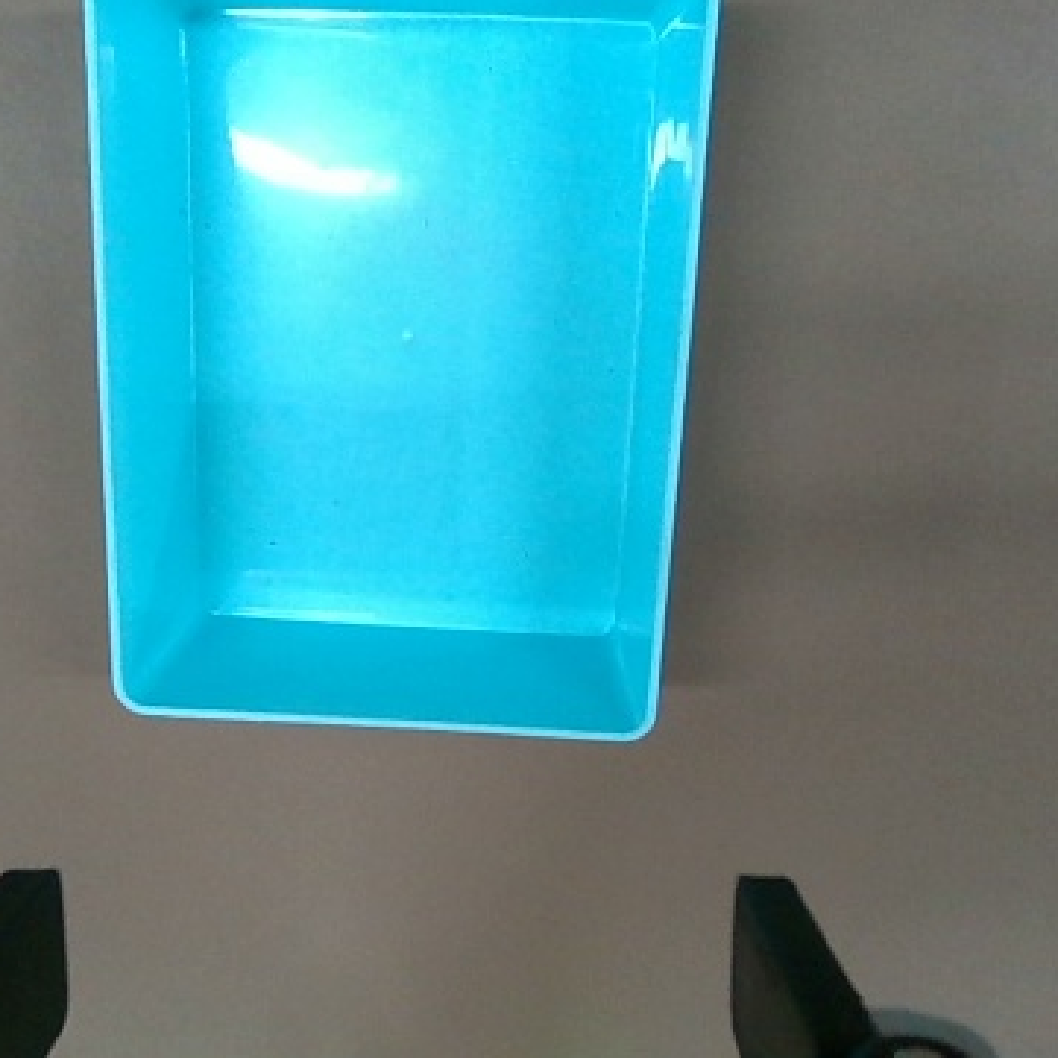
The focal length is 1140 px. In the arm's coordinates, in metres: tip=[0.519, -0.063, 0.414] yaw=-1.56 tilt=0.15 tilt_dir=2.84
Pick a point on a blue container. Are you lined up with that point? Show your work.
Blue container: at (397, 174)
Going straight down, the gripper lands at: (485, 446)
Error right in the picture: about -0.040 m
Error up in the picture: about 0.132 m
Picture right, in the arm's axes = (cos(yaw), sin(yaw)) = (cos(-1.56), sin(-1.56)) = (0.011, -1.000)
Picture up, in the arm's axes = (-sin(yaw), cos(yaw)) = (1.000, 0.011)
Move = error right * picture right + error up * picture up = -0.040 * (0.011, -1.000) + 0.132 * (1.000, 0.011) = (0.132, 0.041) m
Goal = tip + move = (0.519, -0.063) + (0.132, 0.041) = (0.651, -0.022) m
Length of the move = sqrt(0.132^2 + 0.041^2) = 0.138 m
Lined up (within 0.02 m)? 0.138 >= 0.02, so no
